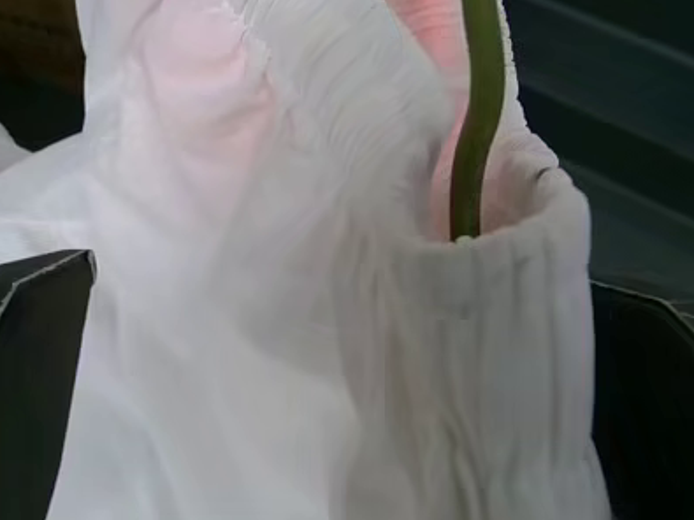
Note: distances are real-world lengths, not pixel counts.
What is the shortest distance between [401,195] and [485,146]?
1.1 centimetres

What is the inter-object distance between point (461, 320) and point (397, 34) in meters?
0.041

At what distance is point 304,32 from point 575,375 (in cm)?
6.2

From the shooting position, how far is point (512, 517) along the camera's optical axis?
7.7 centimetres

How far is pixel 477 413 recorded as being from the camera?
7.6cm

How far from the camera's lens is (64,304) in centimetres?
8.7

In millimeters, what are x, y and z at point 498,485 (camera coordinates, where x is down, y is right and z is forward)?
(24, 16, 77)

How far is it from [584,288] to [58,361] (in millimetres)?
62

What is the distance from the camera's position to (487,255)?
0.073 m

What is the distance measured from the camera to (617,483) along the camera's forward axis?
3.18 inches

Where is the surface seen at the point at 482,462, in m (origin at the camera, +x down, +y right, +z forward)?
(0.022, 0.014, 0.077)

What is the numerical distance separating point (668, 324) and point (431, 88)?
0.125 feet

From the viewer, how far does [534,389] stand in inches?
3.00

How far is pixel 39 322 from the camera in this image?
7.7 centimetres

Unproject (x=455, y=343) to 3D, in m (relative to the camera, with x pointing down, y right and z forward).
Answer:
(0.009, 0.011, 0.075)

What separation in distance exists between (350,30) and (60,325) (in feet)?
0.186

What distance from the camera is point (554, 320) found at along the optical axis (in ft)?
0.248

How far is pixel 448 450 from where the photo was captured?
0.253ft
